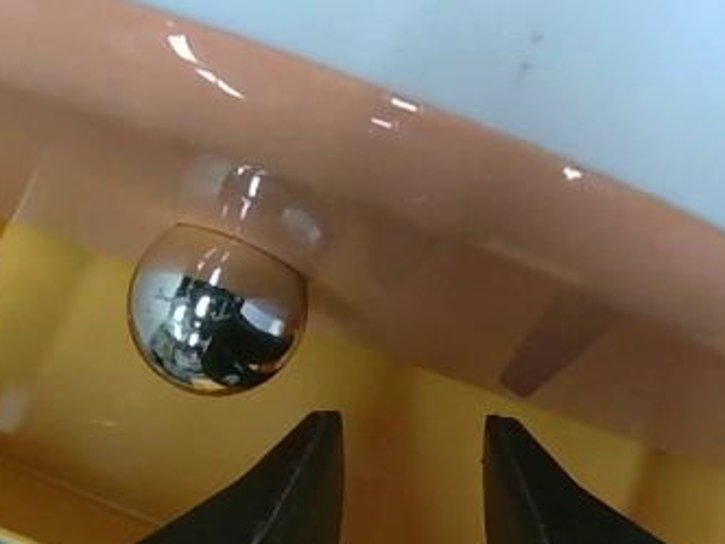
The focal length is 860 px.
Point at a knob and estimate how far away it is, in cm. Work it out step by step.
Position in the image: (215, 311)
Edges: (133, 275), (292, 354)
Size in the image = √((292 - 133)² + (354 - 275)²) = 178 px
True size ≈ 2.2 cm
Depth = focal length × true size / size in the image = 860 × 2.2 / 178 = 10.6 cm
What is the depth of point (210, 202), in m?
0.10
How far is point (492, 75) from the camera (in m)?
0.07
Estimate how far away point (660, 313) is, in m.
0.08
